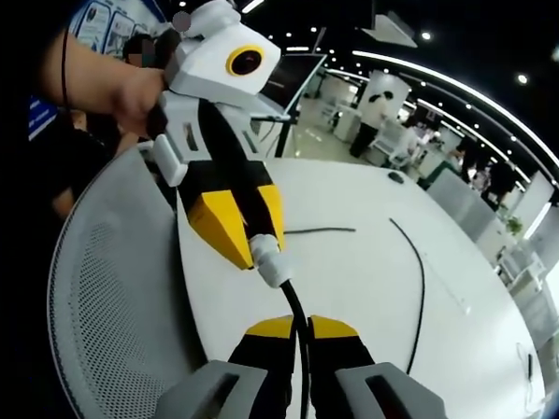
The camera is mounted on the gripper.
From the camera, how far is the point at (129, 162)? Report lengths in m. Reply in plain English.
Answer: Roughly 0.242 metres.
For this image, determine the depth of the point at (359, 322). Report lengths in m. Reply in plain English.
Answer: Around 0.273 metres.
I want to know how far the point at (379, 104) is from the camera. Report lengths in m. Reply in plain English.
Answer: 2.704 metres from the camera.
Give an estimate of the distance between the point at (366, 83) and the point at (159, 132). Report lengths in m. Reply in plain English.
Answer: About 6.371 metres apart.
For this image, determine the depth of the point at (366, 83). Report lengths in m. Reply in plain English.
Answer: I'd say 4.570 metres.
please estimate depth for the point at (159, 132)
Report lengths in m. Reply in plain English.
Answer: It's 0.104 metres away.
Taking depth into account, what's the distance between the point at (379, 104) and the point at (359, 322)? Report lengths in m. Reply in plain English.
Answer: Around 3.501 metres.
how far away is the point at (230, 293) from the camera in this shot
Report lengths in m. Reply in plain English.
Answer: It's roughly 0.273 metres from the lens.
